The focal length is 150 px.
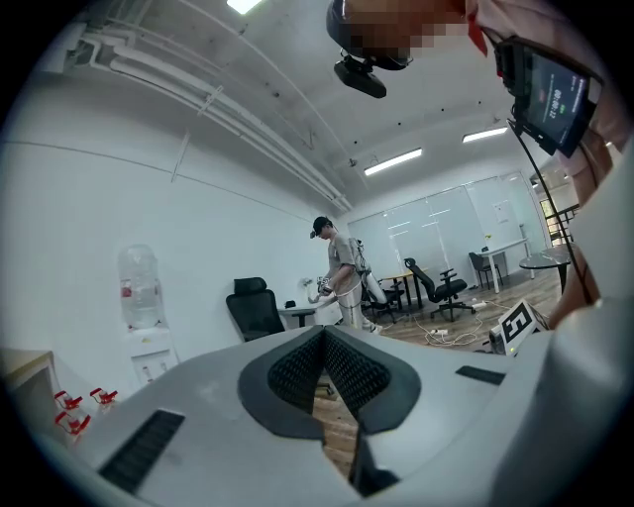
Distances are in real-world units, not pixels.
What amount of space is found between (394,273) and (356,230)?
61.12 inches

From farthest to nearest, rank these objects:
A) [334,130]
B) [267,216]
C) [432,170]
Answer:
1. [432,170]
2. [334,130]
3. [267,216]

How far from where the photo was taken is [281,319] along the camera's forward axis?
1618mm

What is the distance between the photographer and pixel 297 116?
2.072m

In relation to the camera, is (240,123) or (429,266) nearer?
(240,123)

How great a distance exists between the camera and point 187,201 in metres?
1.044

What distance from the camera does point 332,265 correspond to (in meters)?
1.605

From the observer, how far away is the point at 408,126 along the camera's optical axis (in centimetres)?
237.4

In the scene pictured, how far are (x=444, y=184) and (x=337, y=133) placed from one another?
2.818 meters

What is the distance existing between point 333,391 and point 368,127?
415.5 cm

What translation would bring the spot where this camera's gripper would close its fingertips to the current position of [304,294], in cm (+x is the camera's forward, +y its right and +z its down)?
(204.0, -24.7, 56.9)

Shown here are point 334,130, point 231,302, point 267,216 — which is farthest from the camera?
point 334,130

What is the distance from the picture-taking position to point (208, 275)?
109.6 centimetres

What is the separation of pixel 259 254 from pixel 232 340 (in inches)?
36.49

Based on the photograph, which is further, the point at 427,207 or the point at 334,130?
the point at 427,207

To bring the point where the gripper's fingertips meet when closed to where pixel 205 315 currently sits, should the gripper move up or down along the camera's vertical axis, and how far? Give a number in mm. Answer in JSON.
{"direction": "down", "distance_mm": 454}

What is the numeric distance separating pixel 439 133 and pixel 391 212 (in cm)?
233.2

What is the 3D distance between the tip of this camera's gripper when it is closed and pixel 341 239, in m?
1.415

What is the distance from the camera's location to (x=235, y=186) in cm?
156.1

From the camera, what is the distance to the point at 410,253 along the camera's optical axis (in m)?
3.346

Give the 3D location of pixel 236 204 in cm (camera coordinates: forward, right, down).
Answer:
(152.7, -95.9, -54.5)

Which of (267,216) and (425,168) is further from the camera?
(425,168)

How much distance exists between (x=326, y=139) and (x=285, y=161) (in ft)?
4.854

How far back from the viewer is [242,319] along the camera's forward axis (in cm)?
111.7

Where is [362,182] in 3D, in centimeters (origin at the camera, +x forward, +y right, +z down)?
(396.2, 117.1, -199.0)

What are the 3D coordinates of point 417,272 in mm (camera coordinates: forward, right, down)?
(2088, 1502, 318)

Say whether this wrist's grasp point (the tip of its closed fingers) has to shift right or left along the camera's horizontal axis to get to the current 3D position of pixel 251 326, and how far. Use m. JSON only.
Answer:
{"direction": "left", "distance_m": 0.605}
